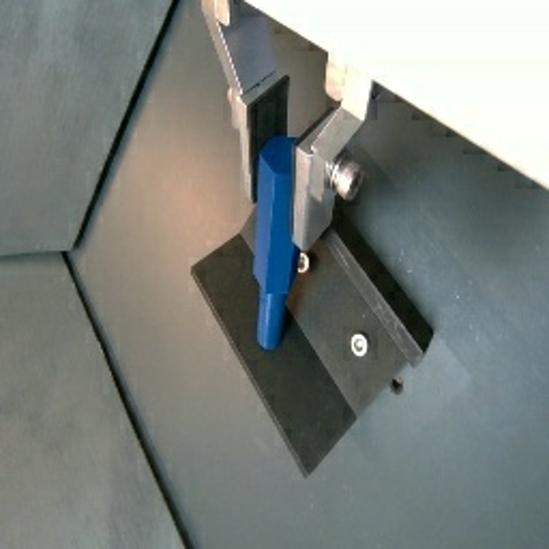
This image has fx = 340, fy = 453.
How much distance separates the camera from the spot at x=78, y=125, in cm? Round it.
approx. 30cm

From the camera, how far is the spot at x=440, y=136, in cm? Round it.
approx. 18cm

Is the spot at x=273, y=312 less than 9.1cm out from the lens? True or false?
false

